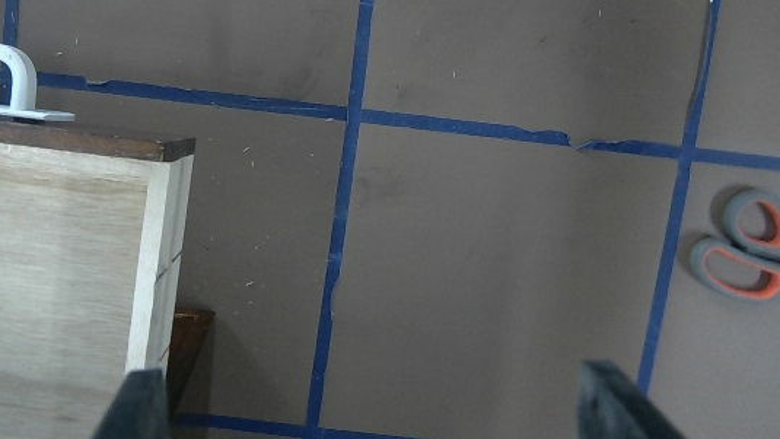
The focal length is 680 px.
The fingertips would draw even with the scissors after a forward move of thirty-three centimetres.
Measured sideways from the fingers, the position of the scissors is thirty centimetres right.
